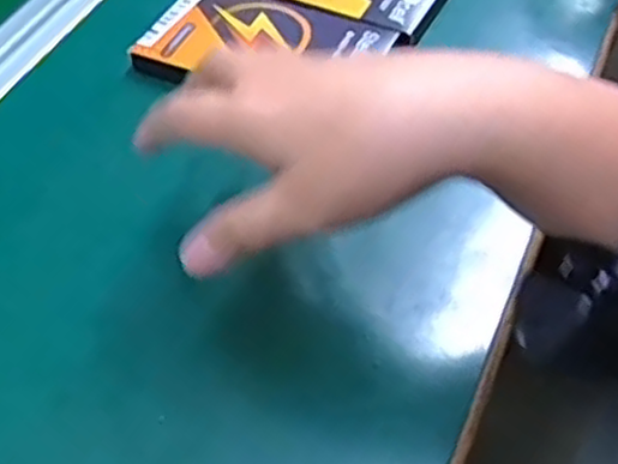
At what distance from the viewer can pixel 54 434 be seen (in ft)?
1.163

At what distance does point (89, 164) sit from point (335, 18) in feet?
0.542

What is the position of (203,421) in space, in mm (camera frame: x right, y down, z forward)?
(-43, 76, 360)

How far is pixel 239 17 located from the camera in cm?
50.4

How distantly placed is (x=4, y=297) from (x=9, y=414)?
2.60 inches

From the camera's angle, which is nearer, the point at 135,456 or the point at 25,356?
the point at 135,456

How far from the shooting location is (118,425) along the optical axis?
0.357m

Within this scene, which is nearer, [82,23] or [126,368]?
[126,368]

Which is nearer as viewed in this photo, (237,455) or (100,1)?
(237,455)

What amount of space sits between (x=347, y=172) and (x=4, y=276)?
204mm

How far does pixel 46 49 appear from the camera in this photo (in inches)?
20.48

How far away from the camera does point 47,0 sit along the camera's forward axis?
55.4cm

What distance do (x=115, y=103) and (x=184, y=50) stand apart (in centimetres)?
4.8

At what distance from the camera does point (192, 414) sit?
1.186ft

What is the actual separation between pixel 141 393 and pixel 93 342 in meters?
0.038

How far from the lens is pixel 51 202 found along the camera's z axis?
1.464ft

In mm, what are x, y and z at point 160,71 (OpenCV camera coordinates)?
(-83, -90, 486)

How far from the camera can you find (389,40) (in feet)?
1.620

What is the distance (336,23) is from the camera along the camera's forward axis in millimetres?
503

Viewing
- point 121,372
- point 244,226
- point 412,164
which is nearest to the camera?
point 412,164

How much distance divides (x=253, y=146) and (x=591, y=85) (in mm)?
122

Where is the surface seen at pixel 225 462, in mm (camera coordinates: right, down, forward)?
(-33, 90, 348)

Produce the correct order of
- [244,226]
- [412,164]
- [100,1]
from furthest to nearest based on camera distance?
[100,1] > [244,226] > [412,164]
